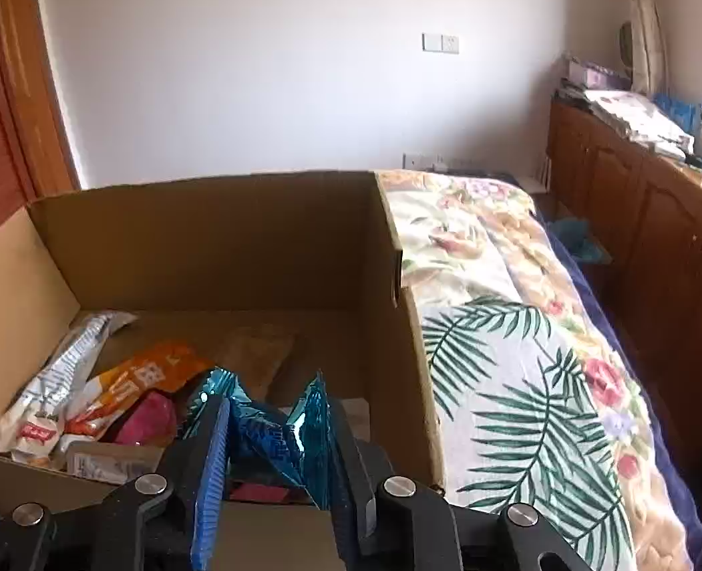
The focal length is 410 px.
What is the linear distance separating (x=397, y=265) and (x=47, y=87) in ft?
7.26

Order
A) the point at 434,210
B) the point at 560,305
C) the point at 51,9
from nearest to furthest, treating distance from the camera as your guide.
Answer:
the point at 560,305 → the point at 434,210 → the point at 51,9

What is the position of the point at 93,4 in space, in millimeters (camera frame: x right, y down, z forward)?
(-1144, -1396, 1345)

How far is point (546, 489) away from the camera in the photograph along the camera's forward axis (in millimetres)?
216

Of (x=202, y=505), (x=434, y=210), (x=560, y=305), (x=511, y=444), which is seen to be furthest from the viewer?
(x=434, y=210)

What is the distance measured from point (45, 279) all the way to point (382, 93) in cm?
175.3

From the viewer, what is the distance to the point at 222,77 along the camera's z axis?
1.67 m

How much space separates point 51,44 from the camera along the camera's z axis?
1.42 metres

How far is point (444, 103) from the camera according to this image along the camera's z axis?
69.73 inches

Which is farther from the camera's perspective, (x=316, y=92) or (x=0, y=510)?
(x=316, y=92)

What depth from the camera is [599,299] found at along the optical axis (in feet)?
4.64

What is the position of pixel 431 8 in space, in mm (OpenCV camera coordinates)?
(413, -1210, 1502)

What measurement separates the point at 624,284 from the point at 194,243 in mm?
1530

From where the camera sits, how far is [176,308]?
34.0 centimetres

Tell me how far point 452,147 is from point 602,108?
2.624 ft

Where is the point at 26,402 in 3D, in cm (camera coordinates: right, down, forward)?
(-23.4, 8.6, 22.3)

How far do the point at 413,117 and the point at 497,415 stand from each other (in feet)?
5.88

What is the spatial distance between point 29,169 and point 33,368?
1039mm

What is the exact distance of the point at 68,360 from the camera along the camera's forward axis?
0.26 meters

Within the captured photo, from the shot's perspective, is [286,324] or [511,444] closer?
[511,444]

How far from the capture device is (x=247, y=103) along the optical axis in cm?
175.3

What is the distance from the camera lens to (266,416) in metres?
0.11

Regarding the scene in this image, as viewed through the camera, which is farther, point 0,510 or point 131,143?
point 131,143
